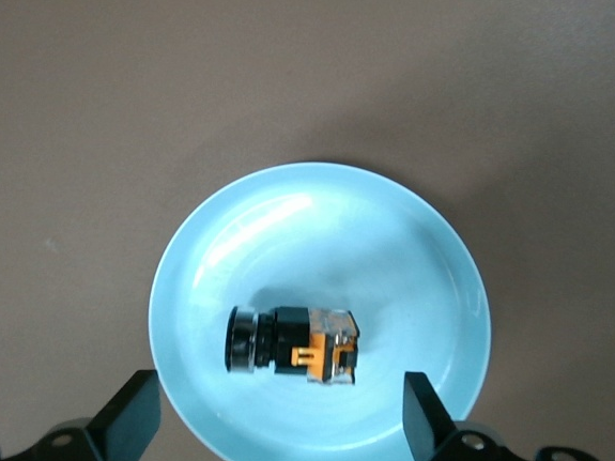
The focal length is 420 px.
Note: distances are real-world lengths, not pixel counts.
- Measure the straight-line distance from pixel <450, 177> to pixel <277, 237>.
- approximately 100 mm
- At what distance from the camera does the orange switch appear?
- approximately 203 mm
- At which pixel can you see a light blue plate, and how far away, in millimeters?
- <412, 245>, 223 mm
